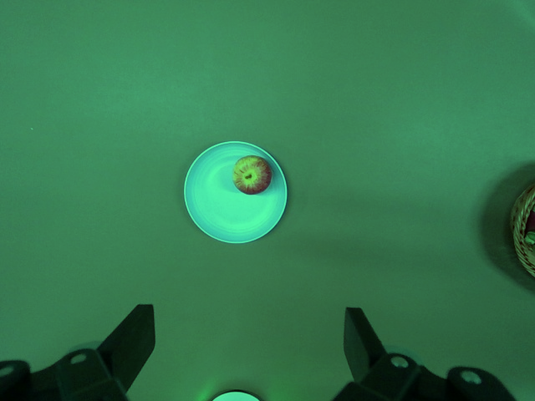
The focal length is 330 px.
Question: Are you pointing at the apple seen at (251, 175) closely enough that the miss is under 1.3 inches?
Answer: No

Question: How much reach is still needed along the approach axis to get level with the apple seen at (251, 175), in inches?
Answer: 17

